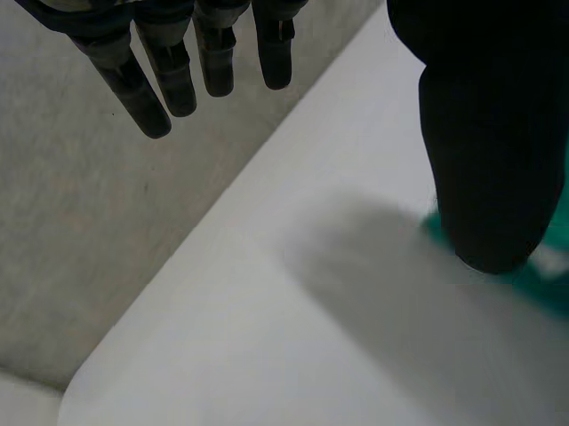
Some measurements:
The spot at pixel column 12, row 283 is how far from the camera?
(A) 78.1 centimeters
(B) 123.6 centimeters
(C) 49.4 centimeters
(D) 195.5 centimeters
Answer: C
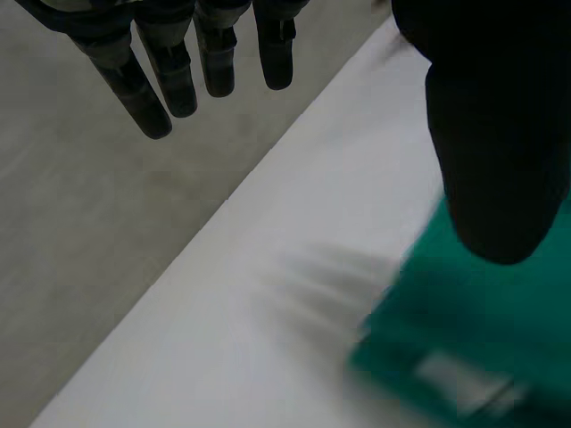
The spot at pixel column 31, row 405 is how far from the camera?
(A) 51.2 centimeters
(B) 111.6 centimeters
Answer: A
